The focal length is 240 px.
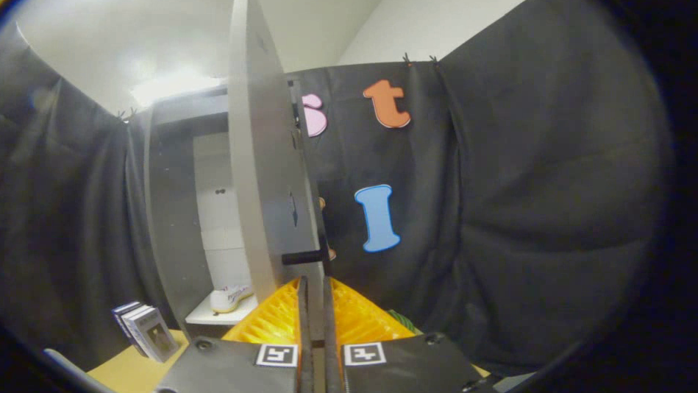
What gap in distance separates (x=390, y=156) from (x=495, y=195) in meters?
0.515

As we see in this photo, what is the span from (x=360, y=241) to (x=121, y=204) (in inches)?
46.17

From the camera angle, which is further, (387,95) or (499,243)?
(387,95)

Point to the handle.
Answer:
(304, 257)

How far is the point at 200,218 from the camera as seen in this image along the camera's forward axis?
2.206 feet

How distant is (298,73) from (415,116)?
63.2cm

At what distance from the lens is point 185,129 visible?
1.720 ft

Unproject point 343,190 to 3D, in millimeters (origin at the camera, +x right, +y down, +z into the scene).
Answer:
(-24, -30, 1025)

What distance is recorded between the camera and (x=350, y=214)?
1028 mm

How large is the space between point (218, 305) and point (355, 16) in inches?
106.11

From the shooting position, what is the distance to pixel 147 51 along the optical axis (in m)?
1.229

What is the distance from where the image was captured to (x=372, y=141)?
1041 millimetres

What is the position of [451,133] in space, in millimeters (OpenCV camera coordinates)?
(509, -337, 1061)

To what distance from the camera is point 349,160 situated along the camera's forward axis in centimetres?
103.1

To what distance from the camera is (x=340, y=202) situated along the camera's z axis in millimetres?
1024

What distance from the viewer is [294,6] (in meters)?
1.447

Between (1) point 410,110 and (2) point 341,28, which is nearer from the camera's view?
(1) point 410,110
